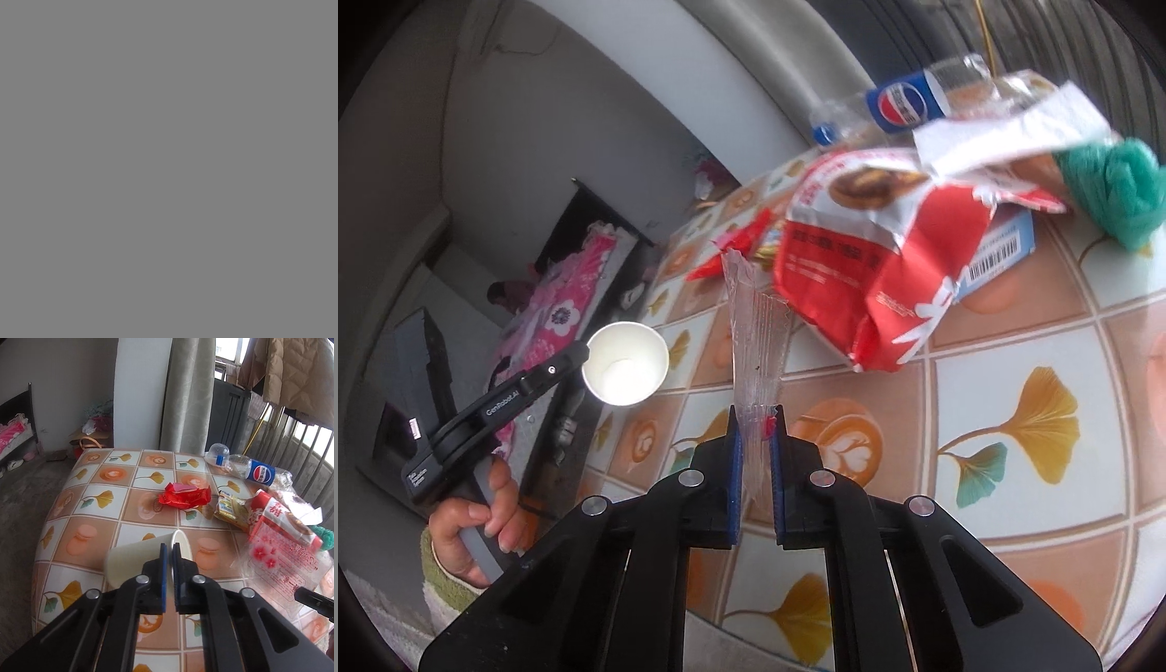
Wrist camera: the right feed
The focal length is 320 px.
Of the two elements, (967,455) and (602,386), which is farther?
(602,386)

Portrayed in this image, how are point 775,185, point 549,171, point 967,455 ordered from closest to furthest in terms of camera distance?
point 967,455 → point 775,185 → point 549,171

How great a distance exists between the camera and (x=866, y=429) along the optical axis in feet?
0.54

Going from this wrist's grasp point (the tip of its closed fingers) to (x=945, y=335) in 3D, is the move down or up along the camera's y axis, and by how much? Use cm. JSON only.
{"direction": "up", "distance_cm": 3.9}

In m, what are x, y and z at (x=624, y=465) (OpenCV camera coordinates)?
(-0.139, 0.133, 0.303)

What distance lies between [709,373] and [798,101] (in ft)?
2.58

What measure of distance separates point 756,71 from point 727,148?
1.068 ft

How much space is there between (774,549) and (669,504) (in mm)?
125

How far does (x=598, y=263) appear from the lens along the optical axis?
1.90 metres

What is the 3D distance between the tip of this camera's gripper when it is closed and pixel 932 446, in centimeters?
8.9

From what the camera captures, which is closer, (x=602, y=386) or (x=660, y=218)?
(x=602, y=386)

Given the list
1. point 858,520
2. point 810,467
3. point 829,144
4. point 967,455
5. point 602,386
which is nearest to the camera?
point 858,520

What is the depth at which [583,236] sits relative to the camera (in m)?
2.15

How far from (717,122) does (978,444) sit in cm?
107.3

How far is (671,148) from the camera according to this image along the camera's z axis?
154.9 cm

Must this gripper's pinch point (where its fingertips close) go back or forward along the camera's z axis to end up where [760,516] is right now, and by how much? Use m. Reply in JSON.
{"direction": "forward", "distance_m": 0.044}

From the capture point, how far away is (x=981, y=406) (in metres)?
0.12

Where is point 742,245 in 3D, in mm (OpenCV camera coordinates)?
(-14, -110, 355)

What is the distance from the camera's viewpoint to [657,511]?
0.212ft

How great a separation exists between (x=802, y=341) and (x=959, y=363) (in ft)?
0.39

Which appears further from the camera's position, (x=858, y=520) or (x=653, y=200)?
(x=653, y=200)

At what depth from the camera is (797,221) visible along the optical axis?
0.18 metres

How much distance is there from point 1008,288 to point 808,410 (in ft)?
0.48

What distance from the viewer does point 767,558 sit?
0.512 feet

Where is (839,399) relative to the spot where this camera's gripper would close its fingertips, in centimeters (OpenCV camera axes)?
(5.0, -0.1, 5.9)

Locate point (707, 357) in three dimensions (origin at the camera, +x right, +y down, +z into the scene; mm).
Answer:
(-47, 16, 315)

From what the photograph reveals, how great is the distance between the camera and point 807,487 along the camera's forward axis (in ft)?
0.25
